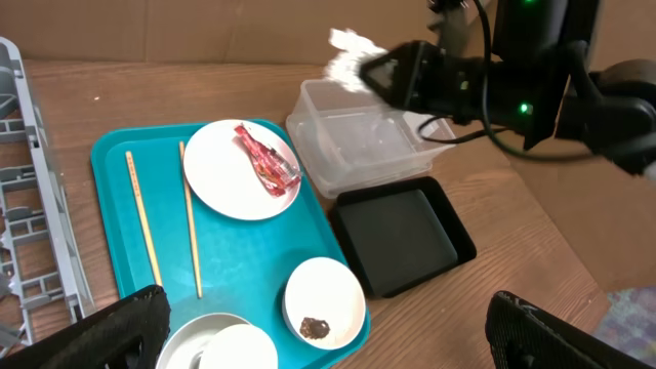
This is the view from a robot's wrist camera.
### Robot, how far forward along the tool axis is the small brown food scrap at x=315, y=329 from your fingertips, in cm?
24.5

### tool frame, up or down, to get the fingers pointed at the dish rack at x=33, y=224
down

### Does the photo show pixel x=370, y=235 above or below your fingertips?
above

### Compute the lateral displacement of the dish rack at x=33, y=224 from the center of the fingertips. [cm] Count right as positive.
-33.9

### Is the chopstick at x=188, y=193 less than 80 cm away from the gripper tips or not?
yes

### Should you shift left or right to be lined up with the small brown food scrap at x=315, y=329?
left

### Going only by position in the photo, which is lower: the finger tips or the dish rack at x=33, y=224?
the finger tips

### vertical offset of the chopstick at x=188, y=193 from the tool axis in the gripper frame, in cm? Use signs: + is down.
15.1

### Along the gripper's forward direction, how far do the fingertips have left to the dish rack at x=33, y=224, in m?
0.248

